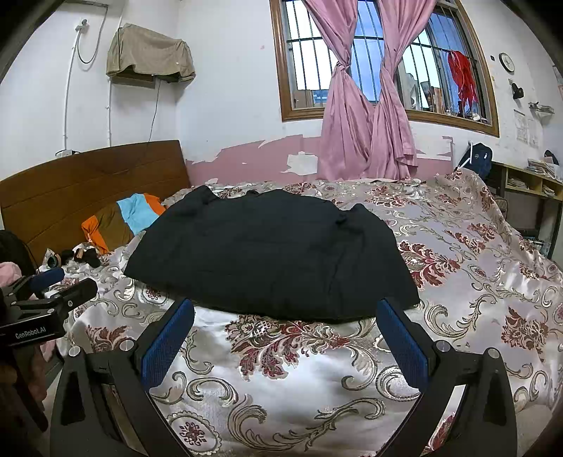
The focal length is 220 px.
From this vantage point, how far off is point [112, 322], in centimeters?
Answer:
28.1 cm
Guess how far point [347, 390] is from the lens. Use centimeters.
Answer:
19.8 cm
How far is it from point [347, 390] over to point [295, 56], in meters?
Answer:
1.805 m
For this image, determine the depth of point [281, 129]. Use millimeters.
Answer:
1400 mm
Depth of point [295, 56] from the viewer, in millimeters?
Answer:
1184 mm
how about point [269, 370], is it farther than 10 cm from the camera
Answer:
yes
